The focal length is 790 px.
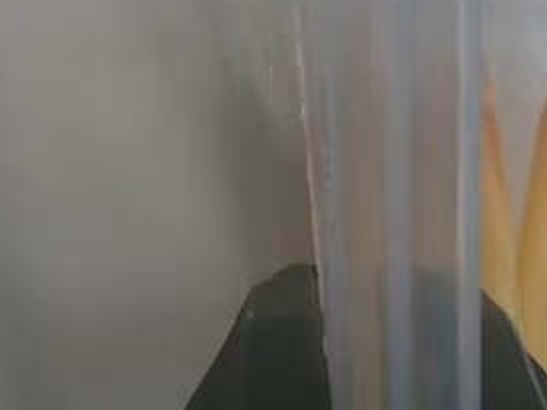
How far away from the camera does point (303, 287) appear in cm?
8.1

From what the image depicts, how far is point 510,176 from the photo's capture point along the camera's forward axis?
4.56 inches

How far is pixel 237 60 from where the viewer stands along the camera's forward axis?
0.122 m

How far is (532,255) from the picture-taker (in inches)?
4.51

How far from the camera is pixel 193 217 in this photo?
4.59 inches

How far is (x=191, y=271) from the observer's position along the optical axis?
11.4 cm

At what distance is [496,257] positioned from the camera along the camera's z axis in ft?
0.366

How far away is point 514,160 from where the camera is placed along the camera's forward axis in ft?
0.382

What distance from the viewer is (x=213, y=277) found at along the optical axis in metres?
0.114
